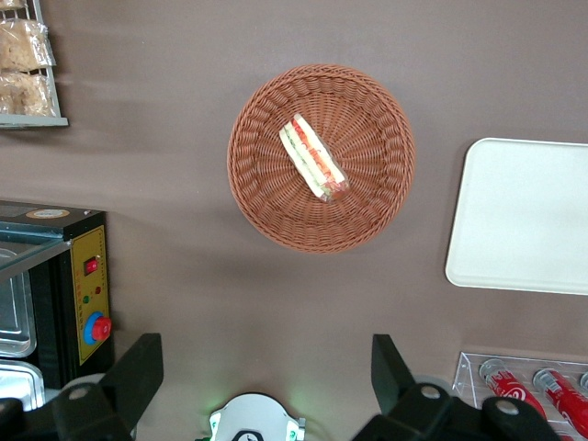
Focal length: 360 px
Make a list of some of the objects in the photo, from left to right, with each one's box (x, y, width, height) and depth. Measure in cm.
packaged bread: [0, 18, 54, 54]; 55.4 cm
packaged bread: [0, 73, 56, 44]; 56.4 cm
black and yellow oven: [0, 201, 114, 195]; 56.0 cm
brown wicker basket: [228, 64, 186, 190]; 57.8 cm
packaged bread: [279, 114, 70, 88]; 52.2 cm
white tray: [446, 139, 142, 156]; 62.2 cm
clear plastic bin: [452, 353, 136, 88]; 70.4 cm
red soda can: [480, 358, 67, 61]; 66.6 cm
red soda can: [533, 368, 55, 69]; 60.2 cm

